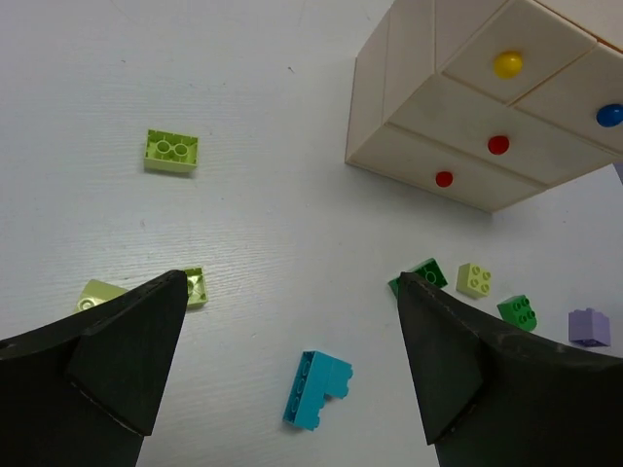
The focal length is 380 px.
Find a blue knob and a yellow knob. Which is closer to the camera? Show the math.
Blue knob: at (610, 114), depth ≈ 31.2 cm
Yellow knob: at (509, 63), depth ≈ 27.6 cm
Comparison: 27.6 < 31.2
Closer: yellow knob
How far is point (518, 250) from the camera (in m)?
0.51
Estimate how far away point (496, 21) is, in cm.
25.6
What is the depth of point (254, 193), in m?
0.40
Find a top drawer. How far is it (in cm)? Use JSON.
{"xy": [527, 43], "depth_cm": 26.8}
